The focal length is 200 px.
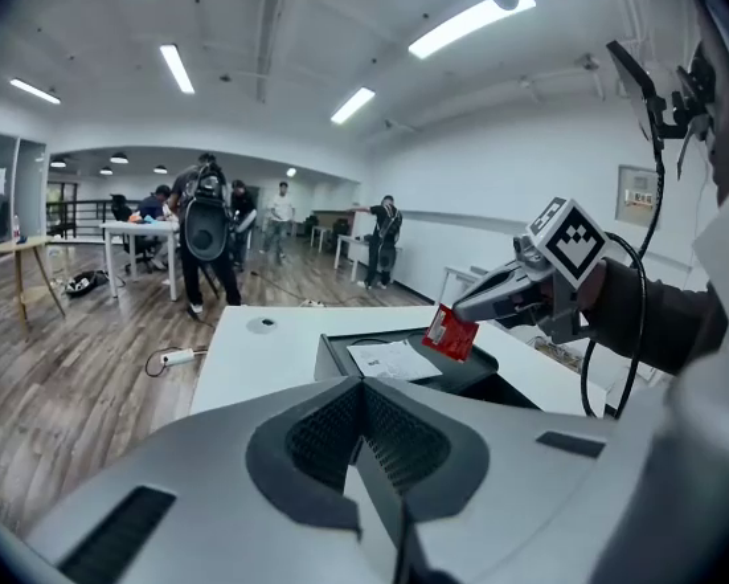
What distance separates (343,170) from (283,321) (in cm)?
468.5

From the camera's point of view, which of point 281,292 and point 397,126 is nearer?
point 281,292

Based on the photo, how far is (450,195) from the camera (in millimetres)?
2633

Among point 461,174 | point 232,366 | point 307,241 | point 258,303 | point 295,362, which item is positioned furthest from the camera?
point 307,241

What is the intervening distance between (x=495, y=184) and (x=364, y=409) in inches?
113.98

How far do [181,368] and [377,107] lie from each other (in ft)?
14.254

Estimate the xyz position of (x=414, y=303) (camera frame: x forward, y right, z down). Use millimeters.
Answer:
(2976, 757, 183)

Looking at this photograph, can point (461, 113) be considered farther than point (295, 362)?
Yes

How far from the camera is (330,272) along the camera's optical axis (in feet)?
12.599

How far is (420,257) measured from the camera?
3.241 metres

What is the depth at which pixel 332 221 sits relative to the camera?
4.987m

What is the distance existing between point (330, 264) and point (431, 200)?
2.520 m

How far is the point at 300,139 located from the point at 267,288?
3295 mm

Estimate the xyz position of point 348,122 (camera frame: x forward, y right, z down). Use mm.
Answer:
(3320, -307, -3478)

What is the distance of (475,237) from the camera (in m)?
2.390

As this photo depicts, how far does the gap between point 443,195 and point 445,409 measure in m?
3.269

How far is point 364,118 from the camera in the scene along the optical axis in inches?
122.09

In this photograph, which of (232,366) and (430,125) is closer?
(232,366)

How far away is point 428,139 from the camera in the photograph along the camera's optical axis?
9.258 feet

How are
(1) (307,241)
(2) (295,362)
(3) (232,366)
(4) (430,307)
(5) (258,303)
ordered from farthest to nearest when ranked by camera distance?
(1) (307,241) → (5) (258,303) → (4) (430,307) → (2) (295,362) → (3) (232,366)

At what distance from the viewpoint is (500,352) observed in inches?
18.23

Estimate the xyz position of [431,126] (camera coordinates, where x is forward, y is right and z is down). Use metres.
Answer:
(2.706, 1.177, -2.805)

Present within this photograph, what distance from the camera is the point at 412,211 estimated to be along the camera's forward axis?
3315 millimetres
